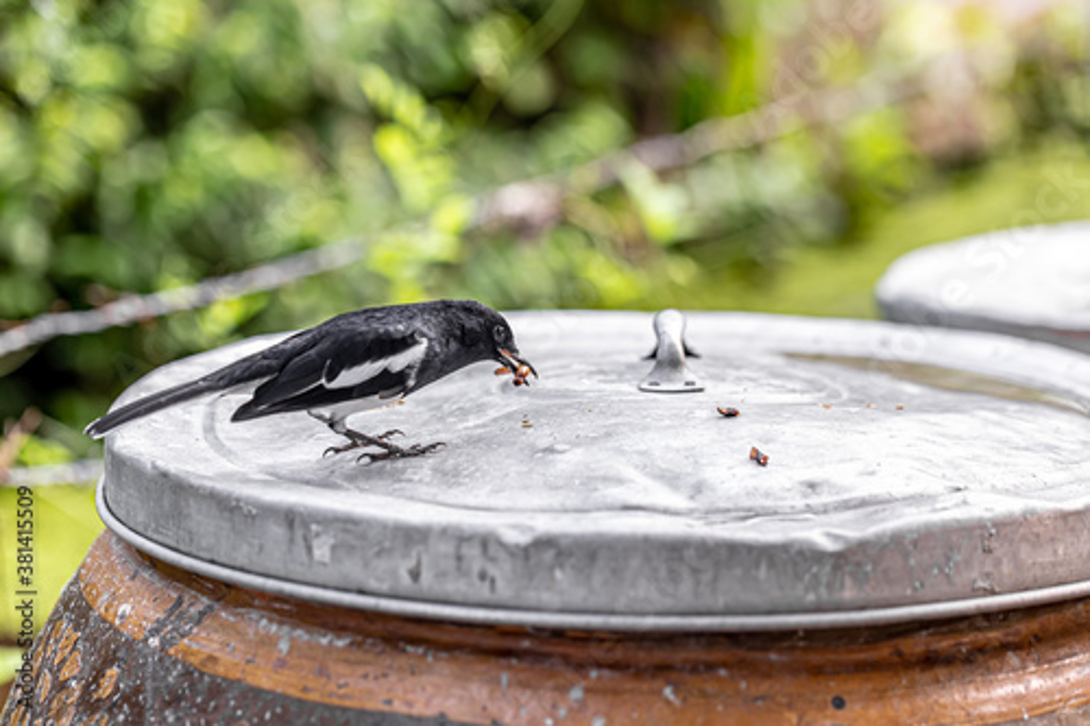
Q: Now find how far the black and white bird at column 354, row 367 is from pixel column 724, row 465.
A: About 15.7 centimetres.
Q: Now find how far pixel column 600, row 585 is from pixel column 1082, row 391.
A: About 36.2 centimetres.
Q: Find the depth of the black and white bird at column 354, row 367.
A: About 78.6 centimetres.
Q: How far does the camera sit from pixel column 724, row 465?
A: Maybe 76.9 centimetres.
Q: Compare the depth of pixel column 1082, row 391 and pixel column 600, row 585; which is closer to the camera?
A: Pixel column 600, row 585, by the look of it.
